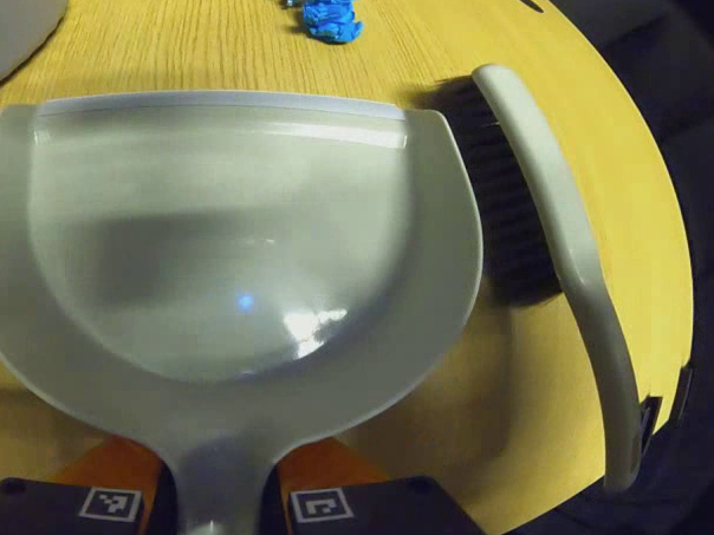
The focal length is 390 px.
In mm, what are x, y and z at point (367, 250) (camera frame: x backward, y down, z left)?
(-162, -8, -5)

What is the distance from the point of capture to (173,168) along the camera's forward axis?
0.440 ft

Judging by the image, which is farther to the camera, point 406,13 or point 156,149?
point 406,13

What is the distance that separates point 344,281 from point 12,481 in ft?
0.46

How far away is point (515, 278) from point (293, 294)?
0.13 m

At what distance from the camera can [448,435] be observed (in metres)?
0.18

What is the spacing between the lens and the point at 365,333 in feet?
0.49

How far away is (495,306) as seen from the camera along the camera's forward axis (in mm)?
201

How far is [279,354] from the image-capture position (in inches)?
5.56

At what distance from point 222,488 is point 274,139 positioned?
0.15 m

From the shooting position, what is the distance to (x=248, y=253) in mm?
144

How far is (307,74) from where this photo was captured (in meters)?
0.18

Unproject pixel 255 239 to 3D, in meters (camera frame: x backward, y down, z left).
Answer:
(-0.146, -0.013, 0.040)

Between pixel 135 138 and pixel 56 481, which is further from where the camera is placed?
pixel 135 138

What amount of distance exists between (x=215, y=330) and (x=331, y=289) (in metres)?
0.05

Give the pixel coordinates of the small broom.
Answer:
[559, 234]

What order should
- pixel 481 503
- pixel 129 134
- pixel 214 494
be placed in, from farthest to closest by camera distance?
pixel 481 503
pixel 129 134
pixel 214 494

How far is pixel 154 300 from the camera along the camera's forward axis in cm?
12.8

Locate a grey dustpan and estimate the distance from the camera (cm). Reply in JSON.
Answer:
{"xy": [216, 234], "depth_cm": 14.0}
